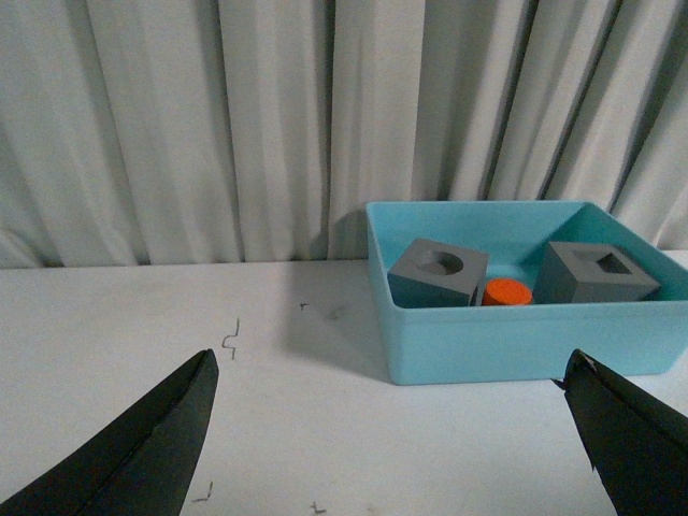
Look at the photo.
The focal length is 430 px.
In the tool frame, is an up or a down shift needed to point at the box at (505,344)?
It's down.

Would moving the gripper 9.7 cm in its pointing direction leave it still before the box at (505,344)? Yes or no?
yes

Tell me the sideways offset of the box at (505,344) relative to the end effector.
14.4 cm to the right or so.

